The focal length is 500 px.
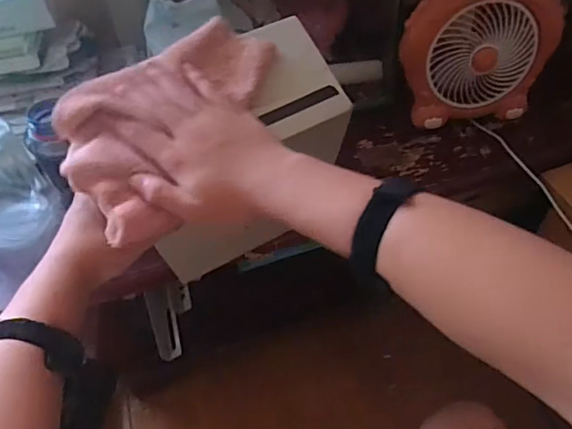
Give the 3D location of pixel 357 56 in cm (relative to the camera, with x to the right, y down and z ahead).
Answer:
(13.6, -30.2, 94.4)

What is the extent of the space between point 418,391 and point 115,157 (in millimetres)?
863

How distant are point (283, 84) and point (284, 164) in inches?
4.93

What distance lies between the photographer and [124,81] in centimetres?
45.1

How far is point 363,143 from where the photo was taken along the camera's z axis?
0.85 metres

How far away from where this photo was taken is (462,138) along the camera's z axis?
835 mm

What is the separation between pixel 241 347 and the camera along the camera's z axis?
1107 mm

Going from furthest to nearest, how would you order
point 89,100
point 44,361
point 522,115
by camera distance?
1. point 522,115
2. point 89,100
3. point 44,361

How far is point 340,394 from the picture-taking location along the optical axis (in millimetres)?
1059

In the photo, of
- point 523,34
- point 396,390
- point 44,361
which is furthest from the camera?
point 396,390

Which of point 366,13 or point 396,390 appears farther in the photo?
point 396,390

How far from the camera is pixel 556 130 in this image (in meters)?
1.03

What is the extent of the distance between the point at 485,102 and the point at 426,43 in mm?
159

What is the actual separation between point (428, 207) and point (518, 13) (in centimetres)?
56.3

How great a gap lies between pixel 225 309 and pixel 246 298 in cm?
5.2

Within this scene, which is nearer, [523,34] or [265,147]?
[265,147]

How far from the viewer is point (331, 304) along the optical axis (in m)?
1.12

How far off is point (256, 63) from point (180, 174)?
0.426 feet

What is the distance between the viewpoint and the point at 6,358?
1.064ft

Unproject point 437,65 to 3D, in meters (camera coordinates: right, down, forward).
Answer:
(0.245, -0.241, 0.787)

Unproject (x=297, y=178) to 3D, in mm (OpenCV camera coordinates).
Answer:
(9, -26, 365)

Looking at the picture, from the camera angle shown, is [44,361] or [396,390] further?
[396,390]

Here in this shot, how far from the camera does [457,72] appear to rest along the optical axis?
2.563 feet
